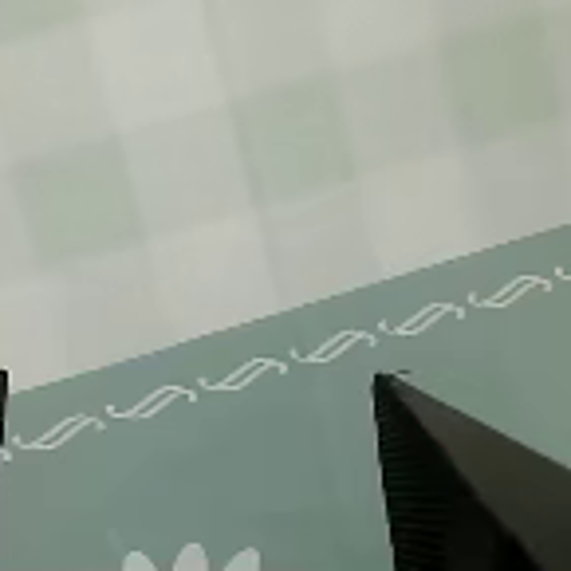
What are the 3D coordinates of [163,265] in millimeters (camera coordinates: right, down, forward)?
(-43, -7, 331)

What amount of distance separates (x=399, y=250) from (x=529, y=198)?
0.171ft

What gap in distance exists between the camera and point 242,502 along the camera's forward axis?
35.2 cm

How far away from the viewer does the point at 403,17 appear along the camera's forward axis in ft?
1.094

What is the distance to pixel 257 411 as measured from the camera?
34.7 cm

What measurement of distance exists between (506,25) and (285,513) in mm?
195

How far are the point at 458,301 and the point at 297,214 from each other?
70mm

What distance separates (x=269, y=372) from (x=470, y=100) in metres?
0.121

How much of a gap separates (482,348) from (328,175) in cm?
8.9

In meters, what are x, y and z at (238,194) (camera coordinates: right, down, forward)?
(-0.017, -0.032, 0.332)

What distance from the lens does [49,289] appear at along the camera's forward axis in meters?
0.324

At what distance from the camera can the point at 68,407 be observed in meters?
0.332

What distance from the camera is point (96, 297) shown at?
12.90 inches

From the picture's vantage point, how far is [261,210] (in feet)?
1.098

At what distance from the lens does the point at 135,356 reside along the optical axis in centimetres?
33.4

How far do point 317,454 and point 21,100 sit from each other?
6.54 inches

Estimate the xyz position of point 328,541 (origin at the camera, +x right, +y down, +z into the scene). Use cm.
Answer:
(1.6, 9.7, 36.2)

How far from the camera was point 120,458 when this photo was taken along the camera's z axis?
0.339 meters
